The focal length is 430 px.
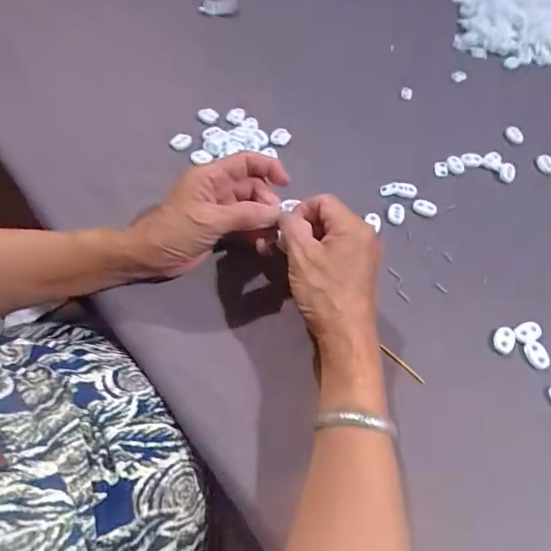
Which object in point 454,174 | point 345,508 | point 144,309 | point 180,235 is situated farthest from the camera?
point 454,174

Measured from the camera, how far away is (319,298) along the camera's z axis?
11.18 inches

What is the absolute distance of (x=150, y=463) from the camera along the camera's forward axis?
30.0 centimetres

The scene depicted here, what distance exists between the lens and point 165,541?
0.289 meters

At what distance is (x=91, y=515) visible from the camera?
24.3cm

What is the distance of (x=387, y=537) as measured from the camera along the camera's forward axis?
0.814ft

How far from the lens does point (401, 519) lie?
0.822 feet

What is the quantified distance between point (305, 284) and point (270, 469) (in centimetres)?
14.1

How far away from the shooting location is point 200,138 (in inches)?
18.55

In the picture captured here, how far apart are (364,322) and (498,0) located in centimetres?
61.1

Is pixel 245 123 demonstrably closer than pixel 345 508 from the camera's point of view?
No

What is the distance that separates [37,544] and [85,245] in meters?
0.202

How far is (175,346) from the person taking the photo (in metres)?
0.346

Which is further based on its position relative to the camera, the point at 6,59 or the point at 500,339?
the point at 6,59

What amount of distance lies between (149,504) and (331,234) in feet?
0.721

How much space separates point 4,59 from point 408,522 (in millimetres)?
761

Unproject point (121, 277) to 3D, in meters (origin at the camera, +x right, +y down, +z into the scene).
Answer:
(-0.126, 0.001, 0.354)

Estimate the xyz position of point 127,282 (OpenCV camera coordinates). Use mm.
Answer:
(-126, 6, 369)

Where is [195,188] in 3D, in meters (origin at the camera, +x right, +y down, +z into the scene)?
(-0.063, -0.068, 0.340)

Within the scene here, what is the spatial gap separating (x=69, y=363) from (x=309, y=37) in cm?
29.5

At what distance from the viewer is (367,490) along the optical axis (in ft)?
0.829

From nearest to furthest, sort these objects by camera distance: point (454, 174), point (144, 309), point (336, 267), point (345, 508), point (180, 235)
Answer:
point (345, 508), point (336, 267), point (180, 235), point (144, 309), point (454, 174)

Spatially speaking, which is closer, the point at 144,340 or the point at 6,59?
the point at 144,340
